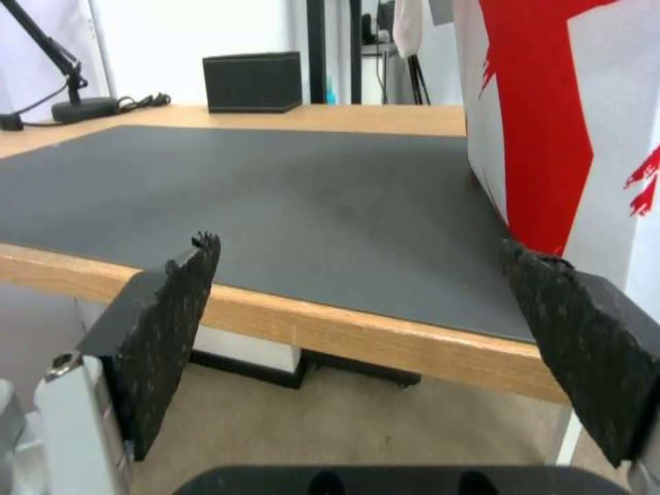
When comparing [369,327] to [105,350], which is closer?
[105,350]

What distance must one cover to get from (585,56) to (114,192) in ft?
1.568

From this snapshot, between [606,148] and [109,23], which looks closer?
[606,148]

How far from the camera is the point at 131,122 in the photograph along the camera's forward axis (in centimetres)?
78.7

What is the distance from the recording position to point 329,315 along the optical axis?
23.1 centimetres

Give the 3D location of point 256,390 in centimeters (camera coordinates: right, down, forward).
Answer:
(-28.2, 38.5, 123.8)

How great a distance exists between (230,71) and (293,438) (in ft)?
2.756

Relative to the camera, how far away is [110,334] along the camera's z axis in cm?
7.8

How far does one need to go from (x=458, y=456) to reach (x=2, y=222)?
1.112 meters

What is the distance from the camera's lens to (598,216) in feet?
0.556

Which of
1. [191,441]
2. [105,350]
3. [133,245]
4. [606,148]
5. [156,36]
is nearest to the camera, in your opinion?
[105,350]

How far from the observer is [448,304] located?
0.229 m

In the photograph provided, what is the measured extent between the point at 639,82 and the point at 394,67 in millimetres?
2253

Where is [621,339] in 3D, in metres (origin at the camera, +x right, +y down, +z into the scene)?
(0.067, 0.015, 0.077)

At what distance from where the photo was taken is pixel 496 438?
1.069m

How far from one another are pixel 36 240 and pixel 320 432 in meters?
0.931

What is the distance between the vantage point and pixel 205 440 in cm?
110.7

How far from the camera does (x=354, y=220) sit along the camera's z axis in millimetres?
335

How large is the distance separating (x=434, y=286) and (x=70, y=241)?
13.66 inches

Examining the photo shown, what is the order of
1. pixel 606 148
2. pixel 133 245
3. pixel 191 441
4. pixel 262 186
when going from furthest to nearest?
pixel 191 441 > pixel 262 186 > pixel 133 245 > pixel 606 148

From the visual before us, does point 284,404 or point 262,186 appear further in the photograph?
point 284,404

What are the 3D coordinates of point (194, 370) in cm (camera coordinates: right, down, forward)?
(-54.8, 35.6, 133.1)

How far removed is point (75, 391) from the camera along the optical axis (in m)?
0.067
